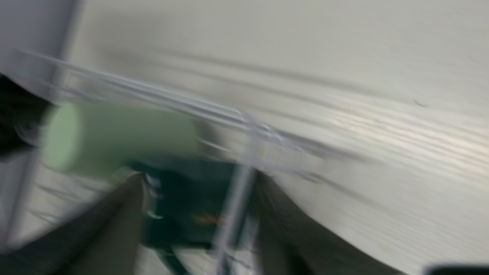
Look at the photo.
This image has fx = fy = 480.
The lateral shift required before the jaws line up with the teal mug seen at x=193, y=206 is 11 millimetres to the left.
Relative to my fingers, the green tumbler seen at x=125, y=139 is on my left.
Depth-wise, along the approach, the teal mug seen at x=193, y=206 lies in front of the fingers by 101 millimetres.
